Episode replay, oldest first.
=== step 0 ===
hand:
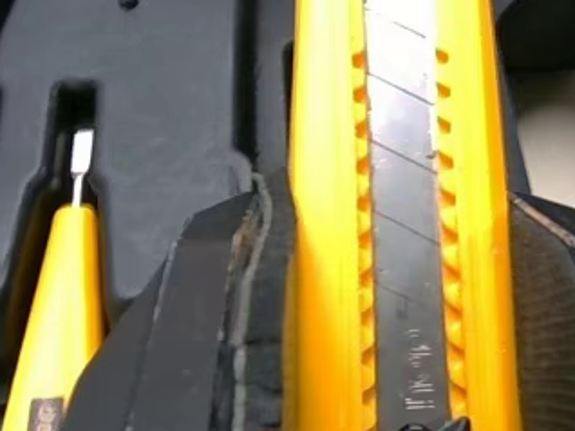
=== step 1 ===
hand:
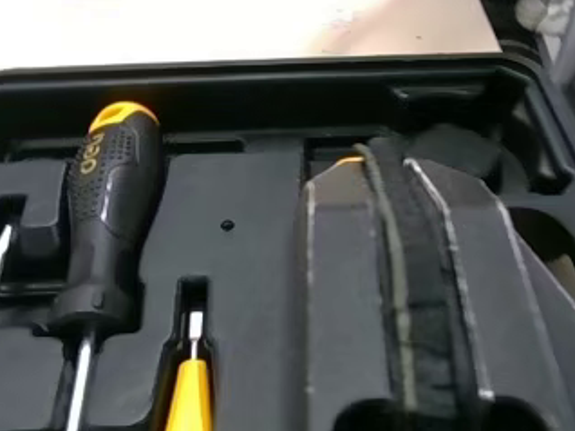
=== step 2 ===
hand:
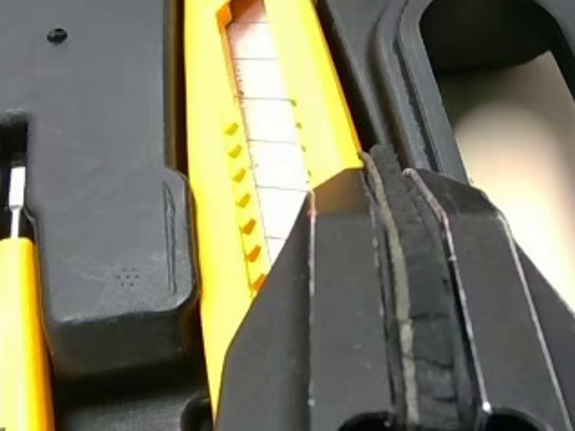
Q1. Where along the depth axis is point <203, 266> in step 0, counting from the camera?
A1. 7.1 centimetres, roughly.

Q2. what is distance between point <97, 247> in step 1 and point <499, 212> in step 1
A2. About 13.4 centimetres.

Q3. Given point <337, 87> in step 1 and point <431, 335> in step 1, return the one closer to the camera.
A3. Point <431, 335> in step 1 is closer to the camera.

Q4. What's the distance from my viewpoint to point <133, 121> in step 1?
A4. Around 21.6 centimetres.

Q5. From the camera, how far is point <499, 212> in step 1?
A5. That's 7.1 centimetres.

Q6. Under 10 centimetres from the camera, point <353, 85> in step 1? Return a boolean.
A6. False

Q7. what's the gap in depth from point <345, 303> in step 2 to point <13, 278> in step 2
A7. Depth difference is 5.0 centimetres.

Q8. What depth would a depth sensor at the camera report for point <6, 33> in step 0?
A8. It's 13.1 centimetres away.

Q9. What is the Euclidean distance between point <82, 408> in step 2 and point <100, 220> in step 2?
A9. They're about 2.9 centimetres apart.

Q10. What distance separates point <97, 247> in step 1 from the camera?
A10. I'd estimate 18.5 centimetres.

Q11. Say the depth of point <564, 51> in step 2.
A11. 12.0 centimetres or so.

